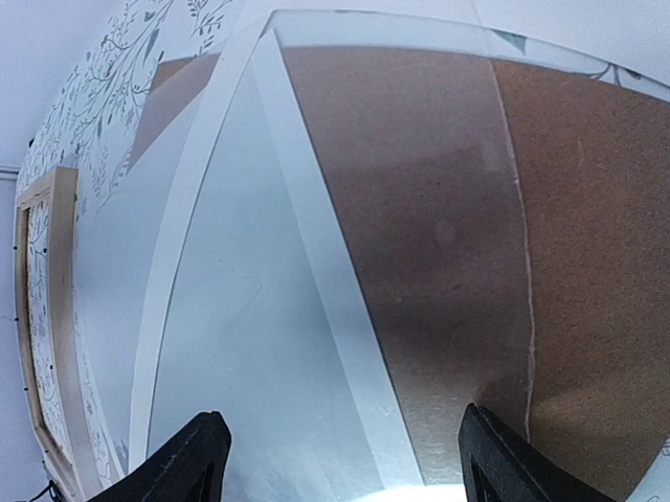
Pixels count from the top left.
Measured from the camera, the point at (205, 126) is 16.7 cm away.
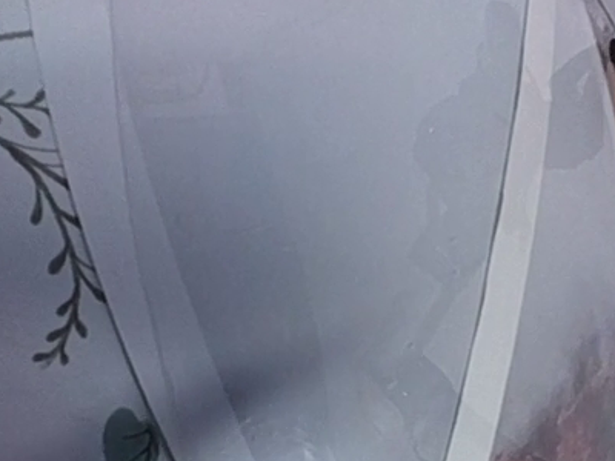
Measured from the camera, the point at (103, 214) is 9.8 cm away.
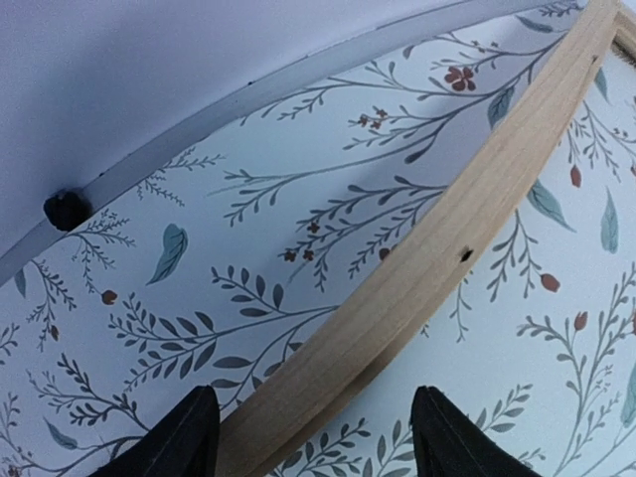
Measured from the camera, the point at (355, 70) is 14.4 cm away.
